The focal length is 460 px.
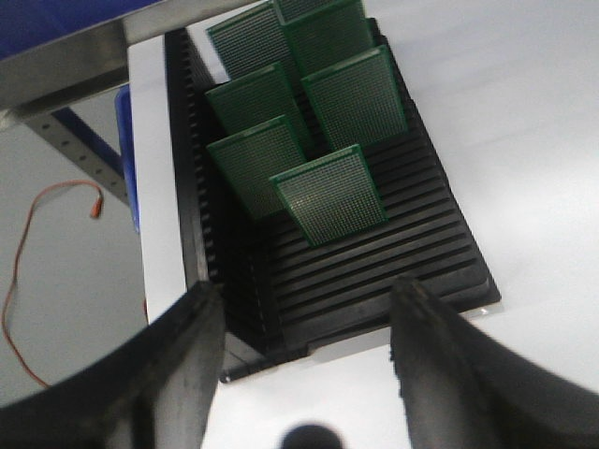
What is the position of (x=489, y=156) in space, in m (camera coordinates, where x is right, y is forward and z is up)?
(0.150, 0.366, 0.037)

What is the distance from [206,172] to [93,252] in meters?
1.217

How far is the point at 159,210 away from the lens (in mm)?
416

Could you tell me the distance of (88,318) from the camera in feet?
4.266

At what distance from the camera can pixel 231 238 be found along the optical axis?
0.324m

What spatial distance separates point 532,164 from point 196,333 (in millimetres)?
332

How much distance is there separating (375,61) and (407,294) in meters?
0.235

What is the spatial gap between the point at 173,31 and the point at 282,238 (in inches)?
7.42

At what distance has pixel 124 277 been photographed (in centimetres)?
132.4

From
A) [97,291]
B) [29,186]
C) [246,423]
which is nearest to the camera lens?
[246,423]

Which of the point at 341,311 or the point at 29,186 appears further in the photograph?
the point at 29,186

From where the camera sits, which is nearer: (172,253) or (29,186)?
(172,253)

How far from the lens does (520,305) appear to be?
1.031 ft

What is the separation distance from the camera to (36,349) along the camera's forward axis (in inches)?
51.34

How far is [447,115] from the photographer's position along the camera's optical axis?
390 mm

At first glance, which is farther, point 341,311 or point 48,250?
point 48,250

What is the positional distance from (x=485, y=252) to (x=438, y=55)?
19.0 cm

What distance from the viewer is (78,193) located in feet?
4.879

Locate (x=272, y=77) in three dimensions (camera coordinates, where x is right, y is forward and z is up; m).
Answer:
(-0.020, 0.335, 0.092)

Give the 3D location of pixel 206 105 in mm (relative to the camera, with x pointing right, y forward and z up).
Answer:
(-73, 359, 77)

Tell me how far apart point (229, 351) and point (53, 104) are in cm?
45.6

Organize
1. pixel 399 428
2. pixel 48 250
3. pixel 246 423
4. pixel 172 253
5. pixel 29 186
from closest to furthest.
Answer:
pixel 399 428
pixel 246 423
pixel 172 253
pixel 48 250
pixel 29 186

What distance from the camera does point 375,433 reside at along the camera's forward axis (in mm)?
303
